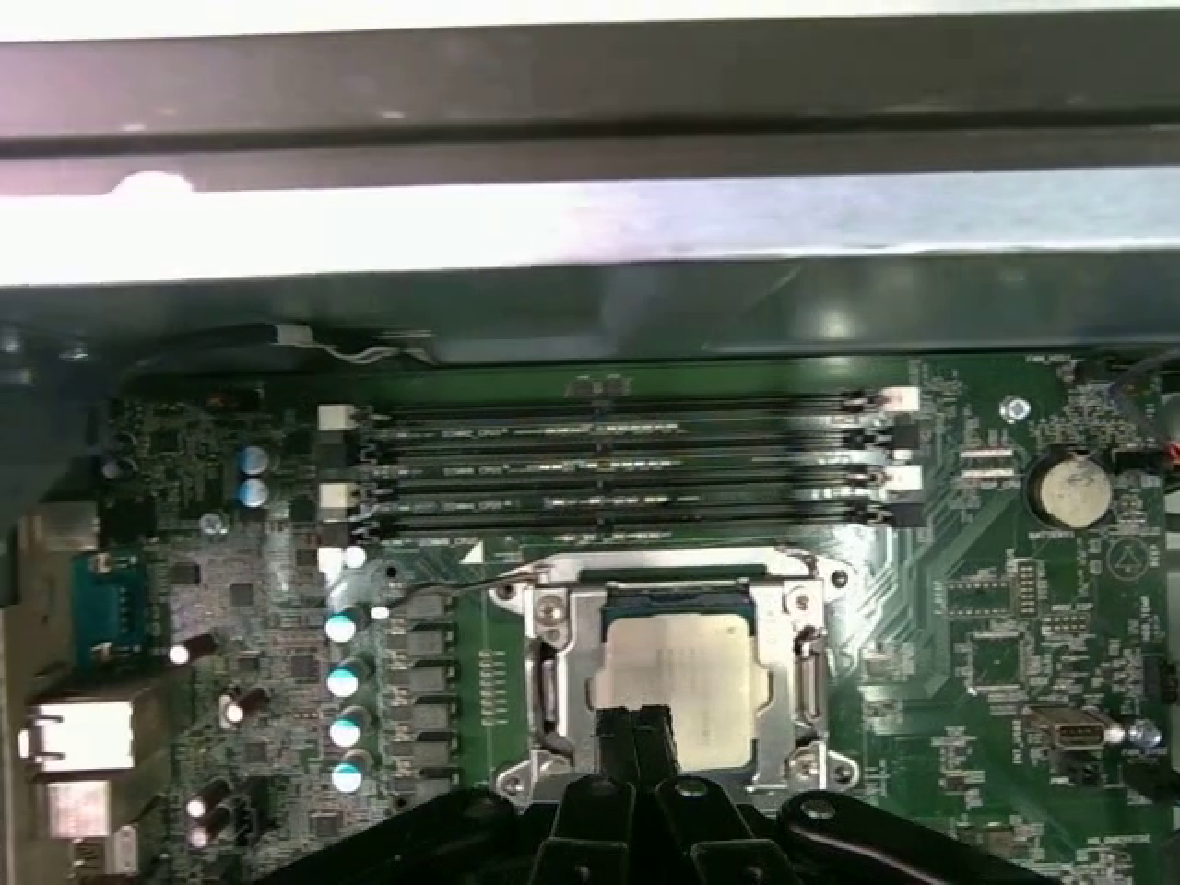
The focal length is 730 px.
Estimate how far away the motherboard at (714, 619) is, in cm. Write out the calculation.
True size ~ 30.9 cm
Opposite edges: (74, 619), (1166, 619)
Size in the image = 1166 - 74 = 1092 px
Depth = focal length * true size / size in the image = 730 * 30.9 / 1092 = 20.7 cm
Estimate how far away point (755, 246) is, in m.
0.058
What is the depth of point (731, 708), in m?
0.201
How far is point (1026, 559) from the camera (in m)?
0.210
